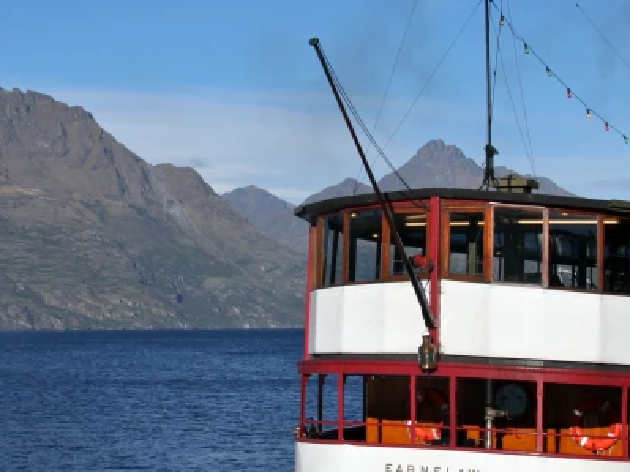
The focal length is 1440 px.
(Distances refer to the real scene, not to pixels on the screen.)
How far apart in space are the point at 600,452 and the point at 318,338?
17.4 ft

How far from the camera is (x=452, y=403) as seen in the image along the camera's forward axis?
925 inches

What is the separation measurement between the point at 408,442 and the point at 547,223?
4.55 metres

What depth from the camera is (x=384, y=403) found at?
87.7 ft

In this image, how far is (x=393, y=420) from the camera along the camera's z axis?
2666 cm

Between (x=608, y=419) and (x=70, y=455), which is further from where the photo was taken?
(x=70, y=455)

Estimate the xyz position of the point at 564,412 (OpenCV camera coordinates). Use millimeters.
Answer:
(4412, 3127, 25477)

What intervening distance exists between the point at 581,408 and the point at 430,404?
270 centimetres

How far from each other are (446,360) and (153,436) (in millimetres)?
57407

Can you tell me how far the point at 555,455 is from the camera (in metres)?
22.9

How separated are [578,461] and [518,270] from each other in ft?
10.6

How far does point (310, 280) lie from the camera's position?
86.8ft

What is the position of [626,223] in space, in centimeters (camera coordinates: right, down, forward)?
(521, -21, 2410)

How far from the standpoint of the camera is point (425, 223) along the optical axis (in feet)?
79.5

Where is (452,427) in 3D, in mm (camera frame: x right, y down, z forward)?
(2244, 3119, 23540)

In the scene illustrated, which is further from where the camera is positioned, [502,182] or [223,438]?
[223,438]

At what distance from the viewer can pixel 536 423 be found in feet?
82.4

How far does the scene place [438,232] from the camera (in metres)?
23.6

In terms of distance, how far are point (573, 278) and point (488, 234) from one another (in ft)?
5.55

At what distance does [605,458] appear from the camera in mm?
23074

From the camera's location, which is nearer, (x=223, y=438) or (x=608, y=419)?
(x=608, y=419)
